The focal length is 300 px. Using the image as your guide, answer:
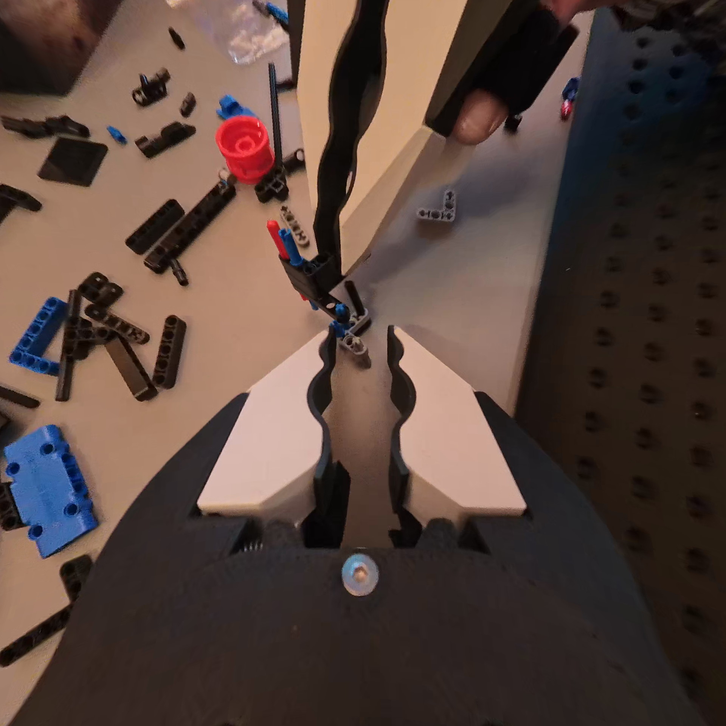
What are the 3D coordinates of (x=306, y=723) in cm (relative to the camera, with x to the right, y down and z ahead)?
(-0.7, 4.3, 3.6)

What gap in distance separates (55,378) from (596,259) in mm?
296

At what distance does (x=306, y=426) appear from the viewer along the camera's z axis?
8.2 centimetres

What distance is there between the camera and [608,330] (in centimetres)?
15.1

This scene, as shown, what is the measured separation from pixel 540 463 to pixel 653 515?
107mm

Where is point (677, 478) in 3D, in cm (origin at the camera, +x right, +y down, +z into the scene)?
(13.7, 5.0, 13.3)

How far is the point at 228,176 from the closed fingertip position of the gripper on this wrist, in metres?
0.14

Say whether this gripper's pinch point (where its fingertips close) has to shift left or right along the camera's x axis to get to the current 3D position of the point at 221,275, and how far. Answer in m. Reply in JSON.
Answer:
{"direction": "left", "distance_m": 0.083}

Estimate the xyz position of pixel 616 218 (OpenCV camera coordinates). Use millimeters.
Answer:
(140, -80, 168)

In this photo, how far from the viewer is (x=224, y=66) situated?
0.723 feet

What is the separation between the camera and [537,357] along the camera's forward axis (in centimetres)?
15.9

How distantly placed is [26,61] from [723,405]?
0.44 m

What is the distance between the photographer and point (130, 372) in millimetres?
156

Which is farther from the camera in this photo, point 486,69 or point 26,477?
point 26,477

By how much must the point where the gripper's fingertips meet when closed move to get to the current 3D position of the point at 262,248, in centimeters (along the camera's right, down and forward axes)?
(-6.0, -5.3, 3.2)

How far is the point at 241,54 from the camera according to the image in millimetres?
223

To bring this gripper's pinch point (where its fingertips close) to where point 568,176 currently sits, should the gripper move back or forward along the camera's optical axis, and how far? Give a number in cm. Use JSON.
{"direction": "forward", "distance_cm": 3.8}

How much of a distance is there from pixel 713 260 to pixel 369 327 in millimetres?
184

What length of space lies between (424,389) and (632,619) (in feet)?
0.20

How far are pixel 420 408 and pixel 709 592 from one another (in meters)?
0.15

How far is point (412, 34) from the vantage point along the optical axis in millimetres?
86

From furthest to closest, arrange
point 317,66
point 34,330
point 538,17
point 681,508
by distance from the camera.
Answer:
point 34,330
point 681,508
point 317,66
point 538,17

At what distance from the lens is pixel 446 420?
0.274 ft

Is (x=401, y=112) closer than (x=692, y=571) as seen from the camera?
Yes

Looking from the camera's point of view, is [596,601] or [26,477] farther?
[26,477]

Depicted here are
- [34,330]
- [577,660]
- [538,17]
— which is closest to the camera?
[577,660]

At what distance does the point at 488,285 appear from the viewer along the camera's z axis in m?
0.18
